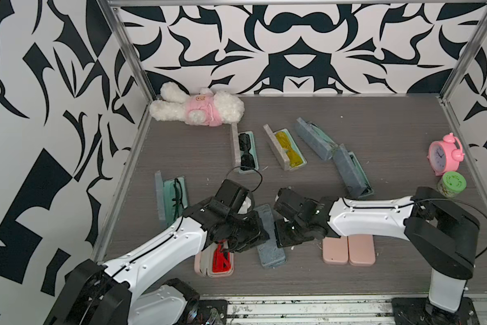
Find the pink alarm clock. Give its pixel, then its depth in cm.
(444, 155), 94.4 cm
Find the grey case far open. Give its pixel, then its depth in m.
(325, 147), 0.981 m
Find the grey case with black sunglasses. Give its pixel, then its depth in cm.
(245, 157), 103.0 cm
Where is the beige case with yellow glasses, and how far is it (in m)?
(286, 150), 1.050 m
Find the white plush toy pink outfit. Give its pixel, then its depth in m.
(213, 109), 1.069 m
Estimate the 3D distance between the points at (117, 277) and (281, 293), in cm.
46.4
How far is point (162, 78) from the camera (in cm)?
118.7
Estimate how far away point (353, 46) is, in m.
1.11
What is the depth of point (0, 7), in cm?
60.4
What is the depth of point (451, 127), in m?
1.18
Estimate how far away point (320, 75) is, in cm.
120.9
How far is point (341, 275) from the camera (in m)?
0.81
